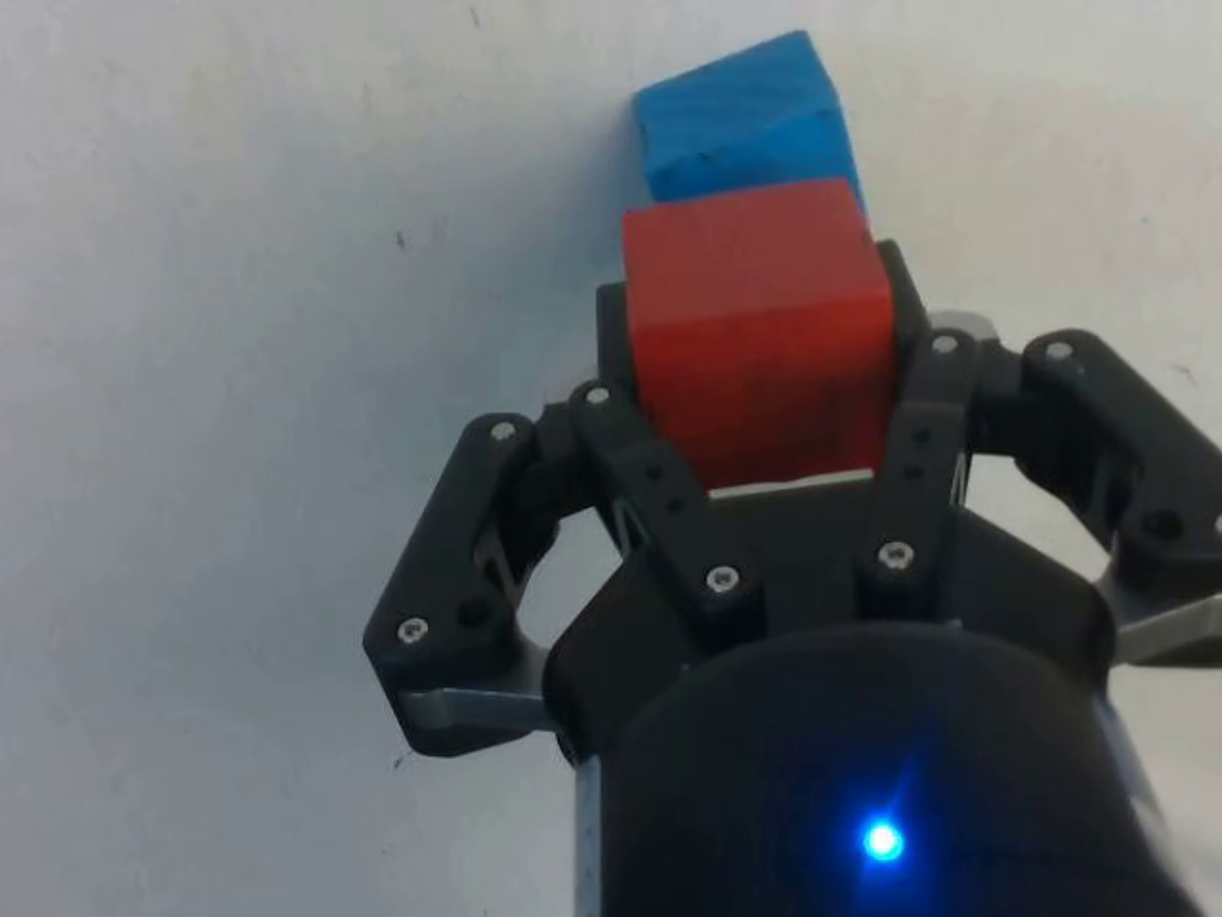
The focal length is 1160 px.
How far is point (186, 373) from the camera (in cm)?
37.0
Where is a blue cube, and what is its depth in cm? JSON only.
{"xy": [743, 119], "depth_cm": 28.1}
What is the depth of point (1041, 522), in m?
0.43
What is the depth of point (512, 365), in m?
0.37
